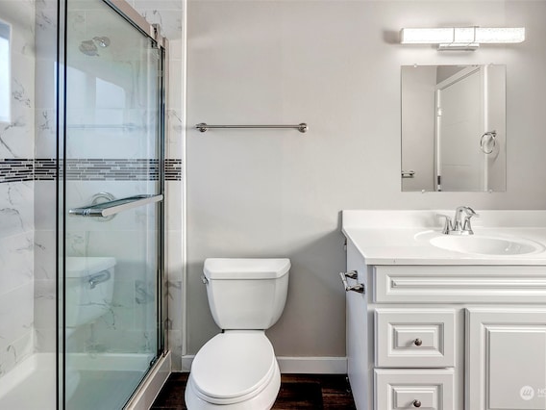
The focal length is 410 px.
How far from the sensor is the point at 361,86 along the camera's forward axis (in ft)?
7.08

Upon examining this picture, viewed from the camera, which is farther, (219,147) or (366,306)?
(219,147)

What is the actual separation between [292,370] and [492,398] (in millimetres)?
1047

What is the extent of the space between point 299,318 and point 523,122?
5.14ft

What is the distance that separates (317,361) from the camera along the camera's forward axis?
2233 millimetres

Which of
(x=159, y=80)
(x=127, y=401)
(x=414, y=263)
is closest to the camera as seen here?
(x=414, y=263)

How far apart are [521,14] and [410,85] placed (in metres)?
0.67

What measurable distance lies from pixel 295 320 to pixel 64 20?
1.71 meters

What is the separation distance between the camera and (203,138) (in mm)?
2202

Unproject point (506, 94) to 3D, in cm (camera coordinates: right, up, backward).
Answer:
(122, 57, -212)

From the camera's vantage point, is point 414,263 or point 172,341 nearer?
point 414,263

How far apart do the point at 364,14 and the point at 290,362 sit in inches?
74.3

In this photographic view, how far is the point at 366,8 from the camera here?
7.03 feet

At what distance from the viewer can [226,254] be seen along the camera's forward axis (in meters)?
2.23

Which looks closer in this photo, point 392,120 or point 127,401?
point 127,401

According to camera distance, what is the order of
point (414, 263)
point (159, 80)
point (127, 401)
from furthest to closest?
point (159, 80), point (127, 401), point (414, 263)

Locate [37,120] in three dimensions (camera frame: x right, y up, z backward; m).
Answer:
(-1.19, 0.43, -2.13)

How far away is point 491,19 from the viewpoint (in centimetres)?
212

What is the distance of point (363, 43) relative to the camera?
2152mm

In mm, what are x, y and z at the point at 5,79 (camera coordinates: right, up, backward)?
(-1254, 588, -1970)

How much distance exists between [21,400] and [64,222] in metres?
1.21

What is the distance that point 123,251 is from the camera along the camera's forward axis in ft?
5.72

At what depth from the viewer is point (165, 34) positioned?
2168mm
